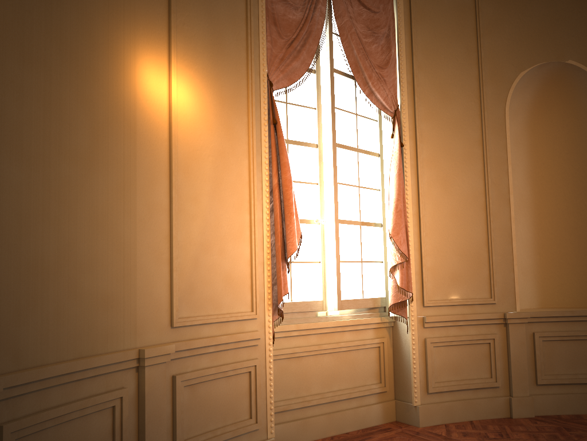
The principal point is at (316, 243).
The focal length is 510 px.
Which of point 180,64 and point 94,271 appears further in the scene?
point 180,64

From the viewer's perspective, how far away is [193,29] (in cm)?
312

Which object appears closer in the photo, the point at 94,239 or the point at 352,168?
the point at 94,239

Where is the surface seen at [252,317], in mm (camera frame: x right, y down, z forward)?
(-422, 482, 3324)

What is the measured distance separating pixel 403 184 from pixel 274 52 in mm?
1469

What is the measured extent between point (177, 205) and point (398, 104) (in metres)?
2.36

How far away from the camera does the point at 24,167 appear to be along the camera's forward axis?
2045mm

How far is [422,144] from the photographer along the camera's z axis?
4388 millimetres

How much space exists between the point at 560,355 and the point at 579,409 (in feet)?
1.55

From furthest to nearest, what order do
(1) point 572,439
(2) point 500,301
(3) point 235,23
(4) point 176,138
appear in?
(2) point 500,301 → (1) point 572,439 → (3) point 235,23 → (4) point 176,138

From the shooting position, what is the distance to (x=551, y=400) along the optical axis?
4.38 meters

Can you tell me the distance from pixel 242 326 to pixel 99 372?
1.07 meters

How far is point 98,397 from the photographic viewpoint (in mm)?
2328

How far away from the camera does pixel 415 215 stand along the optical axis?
14.1ft

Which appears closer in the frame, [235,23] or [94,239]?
[94,239]

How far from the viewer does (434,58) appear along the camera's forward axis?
14.8 feet

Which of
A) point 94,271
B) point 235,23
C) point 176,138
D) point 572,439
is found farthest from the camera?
point 572,439

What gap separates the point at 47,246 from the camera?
214 cm

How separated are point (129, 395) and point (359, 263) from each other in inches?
86.3

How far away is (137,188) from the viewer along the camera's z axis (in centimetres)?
267

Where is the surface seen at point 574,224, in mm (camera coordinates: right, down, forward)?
(2480, -185, 4892)

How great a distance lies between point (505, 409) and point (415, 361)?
0.93m

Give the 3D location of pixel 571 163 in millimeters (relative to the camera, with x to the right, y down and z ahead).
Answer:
(2472, -775, 4931)
